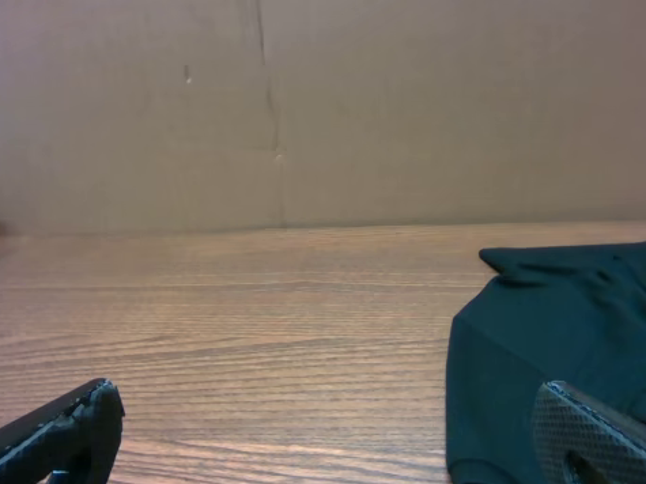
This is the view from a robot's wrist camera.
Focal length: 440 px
Along the camera's viewing axis, the black cloth seen at (609, 318) is 39.3 centimeters out.
Measured against the claw, the black cloth seen at (609, 318) lies right.
